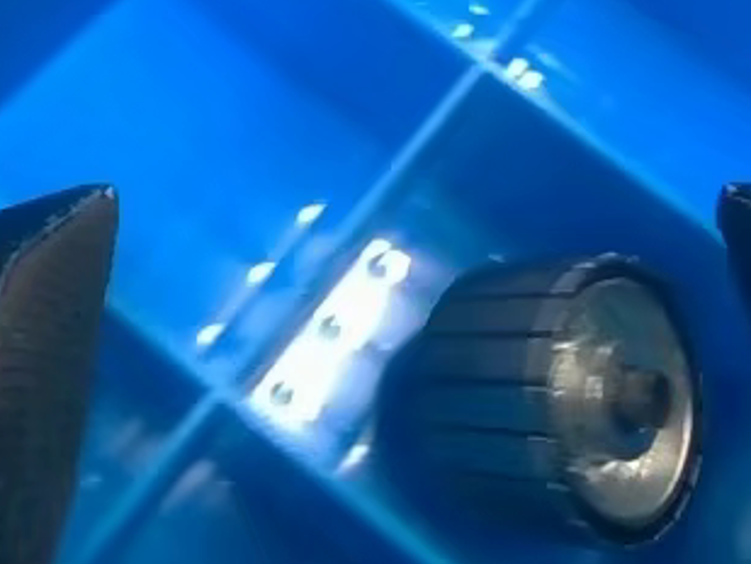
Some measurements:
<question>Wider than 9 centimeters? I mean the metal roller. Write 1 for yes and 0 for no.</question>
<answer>0</answer>
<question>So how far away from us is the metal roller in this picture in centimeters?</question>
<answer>Depth: 10.4 centimeters.</answer>
